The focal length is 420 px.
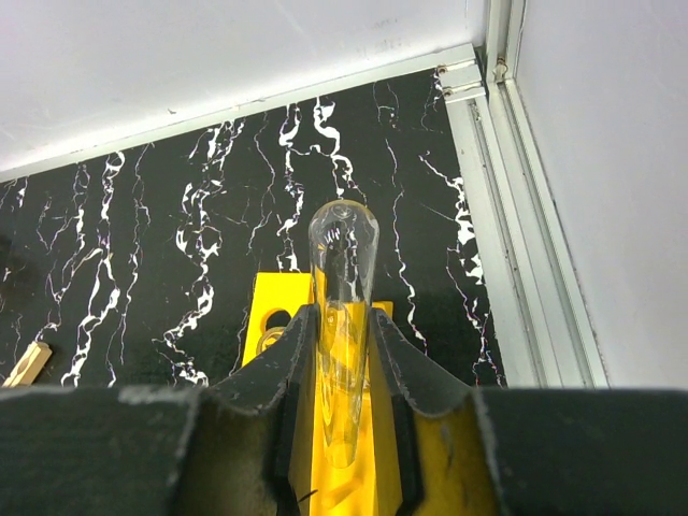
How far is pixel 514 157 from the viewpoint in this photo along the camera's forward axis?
410 millimetres

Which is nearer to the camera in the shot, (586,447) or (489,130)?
(586,447)

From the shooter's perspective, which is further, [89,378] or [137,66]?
[137,66]

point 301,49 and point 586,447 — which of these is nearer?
point 586,447

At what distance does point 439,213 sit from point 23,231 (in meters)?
0.476

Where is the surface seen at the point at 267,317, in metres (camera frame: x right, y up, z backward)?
(-0.052, -0.035, -0.269)

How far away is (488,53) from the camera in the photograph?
1.374 ft

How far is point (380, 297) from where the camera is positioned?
0.350m

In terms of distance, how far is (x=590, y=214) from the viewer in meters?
0.320

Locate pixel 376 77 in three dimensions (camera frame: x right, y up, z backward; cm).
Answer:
(2.9, 19.0, -43.3)

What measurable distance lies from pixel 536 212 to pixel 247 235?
275 mm

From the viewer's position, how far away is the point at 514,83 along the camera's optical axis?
440 millimetres

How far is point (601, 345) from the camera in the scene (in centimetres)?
34.1

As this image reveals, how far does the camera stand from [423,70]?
419 mm

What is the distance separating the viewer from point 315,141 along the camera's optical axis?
16.66 inches

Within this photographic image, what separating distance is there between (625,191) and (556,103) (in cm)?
12.4

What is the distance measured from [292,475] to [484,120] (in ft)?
1.287

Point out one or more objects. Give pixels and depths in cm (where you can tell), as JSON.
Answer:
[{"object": "glass tube", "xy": [342, 253]}, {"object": "yellow rack", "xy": [277, 296], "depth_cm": 27.2}]
